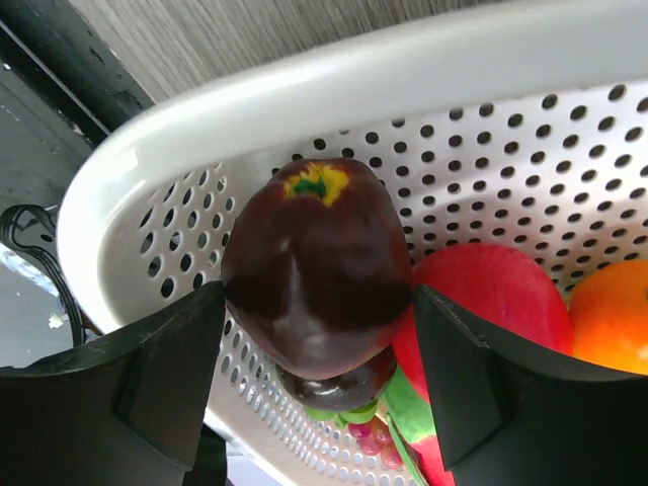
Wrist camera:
Grasp planning: width of the glossy red fruit at pixel (316, 268)? No need to be exact. Reply in plain English. 7 centimetres
Is the white basket nearer the camera than the glossy red fruit at pixel (316, 268), or is it the reverse? Reply in plain English. The glossy red fruit is closer.
